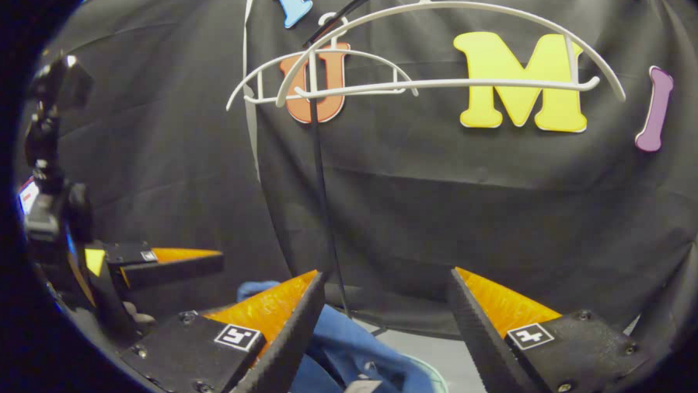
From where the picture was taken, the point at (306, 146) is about 33 in away.
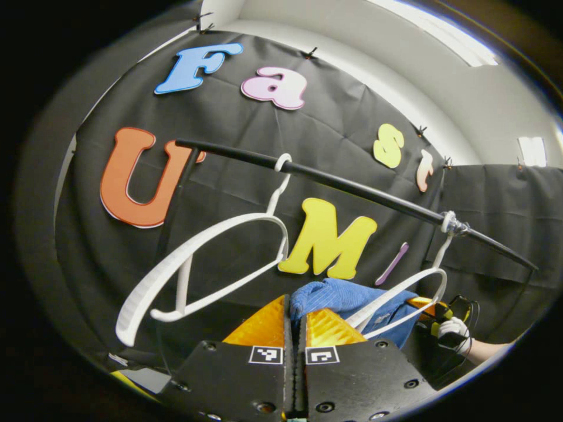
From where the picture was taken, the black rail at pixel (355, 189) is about 7 in away.
